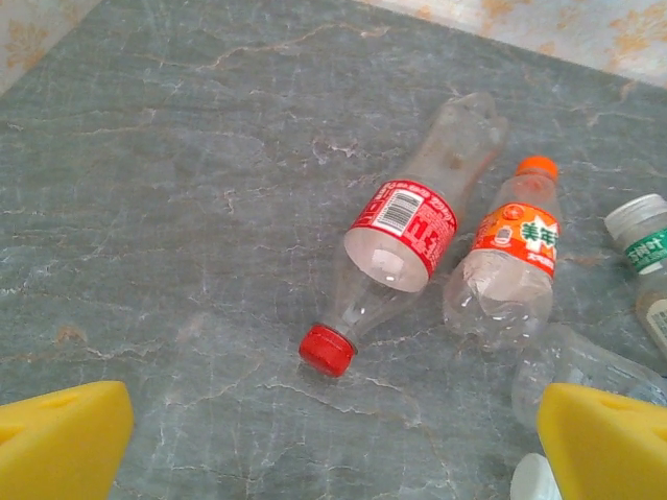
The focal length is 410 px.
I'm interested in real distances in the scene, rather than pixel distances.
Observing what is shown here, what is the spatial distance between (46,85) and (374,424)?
0.389m

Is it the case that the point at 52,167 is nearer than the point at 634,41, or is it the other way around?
the point at 52,167

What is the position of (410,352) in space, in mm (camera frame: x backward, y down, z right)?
(-275, 68, 52)

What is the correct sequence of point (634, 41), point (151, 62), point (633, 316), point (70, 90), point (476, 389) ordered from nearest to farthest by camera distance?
1. point (476, 389)
2. point (633, 316)
3. point (70, 90)
4. point (151, 62)
5. point (634, 41)

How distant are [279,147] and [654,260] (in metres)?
0.293

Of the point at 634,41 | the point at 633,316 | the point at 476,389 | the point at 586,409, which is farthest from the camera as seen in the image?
the point at 634,41

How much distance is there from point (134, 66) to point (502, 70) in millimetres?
364

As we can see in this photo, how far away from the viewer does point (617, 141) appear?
0.391m

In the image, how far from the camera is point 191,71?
0.380 metres

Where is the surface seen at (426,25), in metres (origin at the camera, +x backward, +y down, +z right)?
(-0.448, -0.246, 0.102)

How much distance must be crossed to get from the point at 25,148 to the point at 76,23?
0.529 ft

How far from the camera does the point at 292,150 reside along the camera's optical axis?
34.6cm

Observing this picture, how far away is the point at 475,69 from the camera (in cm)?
42.1

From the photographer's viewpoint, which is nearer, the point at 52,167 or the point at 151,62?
the point at 52,167

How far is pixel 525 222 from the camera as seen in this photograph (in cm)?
26.2

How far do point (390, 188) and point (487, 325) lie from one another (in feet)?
0.342

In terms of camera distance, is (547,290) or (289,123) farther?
(289,123)

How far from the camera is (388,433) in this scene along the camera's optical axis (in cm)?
25.0

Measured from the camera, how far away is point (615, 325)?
0.983 feet

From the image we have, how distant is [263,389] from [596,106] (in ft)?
1.364

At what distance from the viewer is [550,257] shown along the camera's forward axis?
0.257 m

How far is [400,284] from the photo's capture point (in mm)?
245

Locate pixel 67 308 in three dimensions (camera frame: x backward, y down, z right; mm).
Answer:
(-266, 38, -175)
